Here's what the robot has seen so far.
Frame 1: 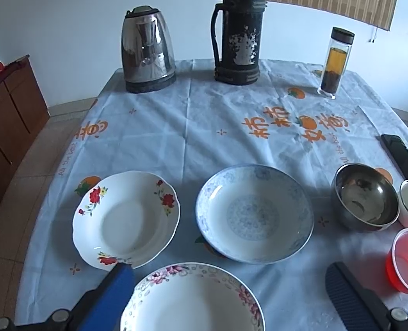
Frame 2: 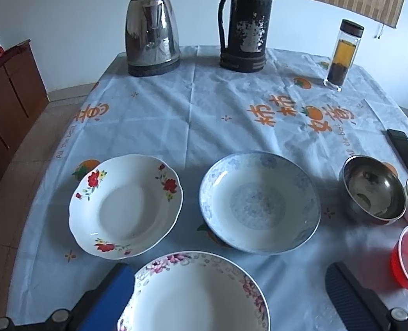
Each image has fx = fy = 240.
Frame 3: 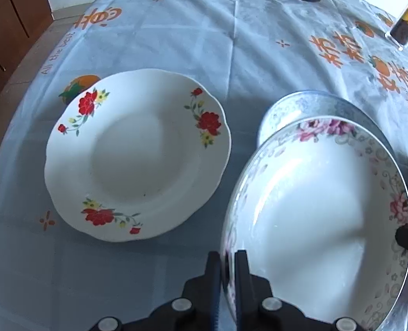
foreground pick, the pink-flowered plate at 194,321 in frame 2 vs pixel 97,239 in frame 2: the pink-flowered plate at 194,321 in frame 2
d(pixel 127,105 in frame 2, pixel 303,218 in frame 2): 46cm
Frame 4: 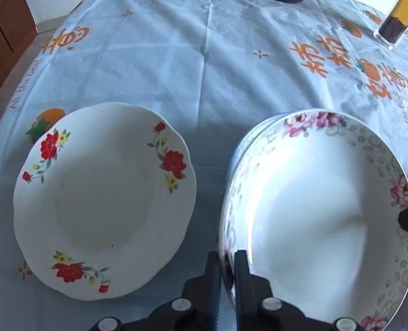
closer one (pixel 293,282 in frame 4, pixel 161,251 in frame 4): pixel 293,282 in frame 4
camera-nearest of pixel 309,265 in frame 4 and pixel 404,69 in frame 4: pixel 309,265 in frame 4
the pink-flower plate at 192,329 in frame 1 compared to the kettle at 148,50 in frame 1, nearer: the pink-flower plate
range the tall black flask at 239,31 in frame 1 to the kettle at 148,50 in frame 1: 25cm
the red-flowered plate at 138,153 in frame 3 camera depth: 23cm
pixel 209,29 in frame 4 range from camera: 33cm
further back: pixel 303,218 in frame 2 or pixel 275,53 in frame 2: pixel 275,53 in frame 2
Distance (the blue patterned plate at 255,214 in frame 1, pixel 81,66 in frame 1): 224cm
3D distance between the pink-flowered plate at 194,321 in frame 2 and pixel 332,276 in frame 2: 22cm
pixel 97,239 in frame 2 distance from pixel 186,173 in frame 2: 18cm
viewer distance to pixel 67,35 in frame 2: 169cm
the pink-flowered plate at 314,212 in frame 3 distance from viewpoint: 16cm
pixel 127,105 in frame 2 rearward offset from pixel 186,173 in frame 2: 14cm
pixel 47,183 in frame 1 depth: 159cm
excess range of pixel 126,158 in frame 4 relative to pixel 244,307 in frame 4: 15cm
